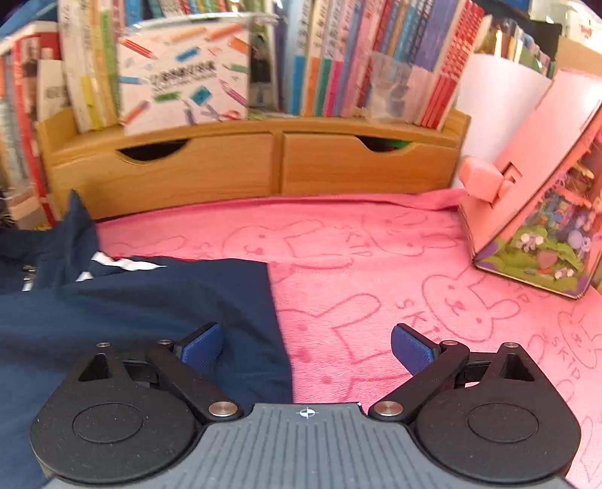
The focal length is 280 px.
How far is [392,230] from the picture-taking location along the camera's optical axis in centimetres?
27.7

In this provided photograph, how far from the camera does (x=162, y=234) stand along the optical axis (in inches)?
9.16

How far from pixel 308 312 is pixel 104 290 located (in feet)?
0.46

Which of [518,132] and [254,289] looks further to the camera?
[518,132]

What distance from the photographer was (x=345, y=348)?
171 mm

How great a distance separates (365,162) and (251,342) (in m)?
0.23

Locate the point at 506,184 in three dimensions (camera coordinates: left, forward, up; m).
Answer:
(-0.197, 0.222, 0.075)

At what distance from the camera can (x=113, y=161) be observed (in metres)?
0.20

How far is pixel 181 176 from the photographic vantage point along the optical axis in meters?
0.24

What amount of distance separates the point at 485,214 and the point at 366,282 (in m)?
0.15

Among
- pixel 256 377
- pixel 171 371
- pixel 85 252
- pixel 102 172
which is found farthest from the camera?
pixel 102 172

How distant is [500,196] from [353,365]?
0.718 feet

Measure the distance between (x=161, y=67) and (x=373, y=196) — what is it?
0.26m

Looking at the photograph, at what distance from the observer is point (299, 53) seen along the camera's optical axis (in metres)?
0.22

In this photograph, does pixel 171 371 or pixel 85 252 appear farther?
pixel 85 252

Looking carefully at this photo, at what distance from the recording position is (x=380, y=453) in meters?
0.04

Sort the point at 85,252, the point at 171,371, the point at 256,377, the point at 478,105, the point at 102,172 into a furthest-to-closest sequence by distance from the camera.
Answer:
1. the point at 478,105
2. the point at 102,172
3. the point at 85,252
4. the point at 256,377
5. the point at 171,371

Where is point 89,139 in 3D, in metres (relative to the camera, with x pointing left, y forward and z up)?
(0.224, 0.205, 0.123)

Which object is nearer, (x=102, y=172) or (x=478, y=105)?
(x=102, y=172)

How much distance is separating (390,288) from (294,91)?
211 mm

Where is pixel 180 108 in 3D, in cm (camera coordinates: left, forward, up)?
(11.1, 20.2, 13.1)

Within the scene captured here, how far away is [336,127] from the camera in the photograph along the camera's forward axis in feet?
0.86

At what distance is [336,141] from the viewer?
10.45 inches
